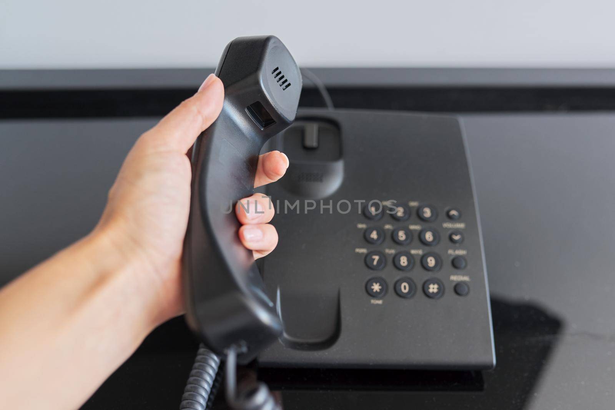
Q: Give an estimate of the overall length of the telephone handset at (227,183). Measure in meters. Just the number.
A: 0.195
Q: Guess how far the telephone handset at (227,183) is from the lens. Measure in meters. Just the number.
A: 0.457
